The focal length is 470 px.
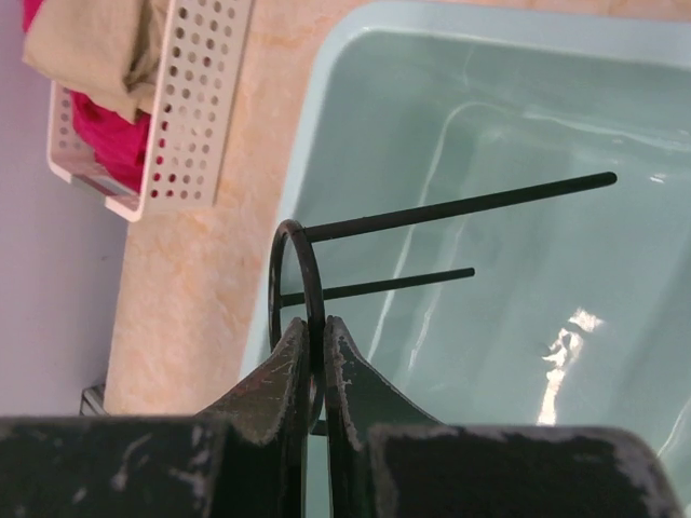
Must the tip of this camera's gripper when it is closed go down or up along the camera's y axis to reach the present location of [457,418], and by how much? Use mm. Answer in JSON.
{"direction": "down", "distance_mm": 88}

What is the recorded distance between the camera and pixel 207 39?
0.389m

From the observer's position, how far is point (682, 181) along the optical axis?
238mm

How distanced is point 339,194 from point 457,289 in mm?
129

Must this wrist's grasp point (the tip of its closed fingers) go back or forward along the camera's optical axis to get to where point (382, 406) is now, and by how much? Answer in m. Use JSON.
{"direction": "back", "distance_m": 0.069}

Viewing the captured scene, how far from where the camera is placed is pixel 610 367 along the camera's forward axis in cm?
26.5

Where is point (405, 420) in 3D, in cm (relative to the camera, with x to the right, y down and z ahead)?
(1.0, 2.6, 7.6)

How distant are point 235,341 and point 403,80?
32.9cm

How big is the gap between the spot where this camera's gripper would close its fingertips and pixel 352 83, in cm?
10.7

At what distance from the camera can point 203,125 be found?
16.53 inches

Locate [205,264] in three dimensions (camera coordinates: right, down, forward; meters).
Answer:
(-0.146, 0.006, 0.482)

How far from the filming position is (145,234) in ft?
1.795

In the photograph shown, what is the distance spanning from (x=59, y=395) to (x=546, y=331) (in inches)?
26.11

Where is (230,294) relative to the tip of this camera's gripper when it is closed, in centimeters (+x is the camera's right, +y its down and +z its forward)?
(-10.7, 1.3, 31.4)

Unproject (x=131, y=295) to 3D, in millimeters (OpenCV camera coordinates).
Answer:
(-270, 46, 578)

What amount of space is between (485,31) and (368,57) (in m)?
0.051

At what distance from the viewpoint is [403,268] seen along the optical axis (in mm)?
304

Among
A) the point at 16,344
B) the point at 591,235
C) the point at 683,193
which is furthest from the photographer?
the point at 16,344

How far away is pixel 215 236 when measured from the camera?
471 millimetres

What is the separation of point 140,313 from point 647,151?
537mm

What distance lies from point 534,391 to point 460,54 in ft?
0.686

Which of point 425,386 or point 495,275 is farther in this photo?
point 425,386

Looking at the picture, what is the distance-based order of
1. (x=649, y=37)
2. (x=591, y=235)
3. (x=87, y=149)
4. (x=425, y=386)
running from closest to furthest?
1. (x=649, y=37)
2. (x=591, y=235)
3. (x=425, y=386)
4. (x=87, y=149)

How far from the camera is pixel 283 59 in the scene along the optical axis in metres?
0.400

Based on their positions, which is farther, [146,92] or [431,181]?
[146,92]

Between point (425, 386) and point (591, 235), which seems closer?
point (591, 235)

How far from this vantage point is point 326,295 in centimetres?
25.3
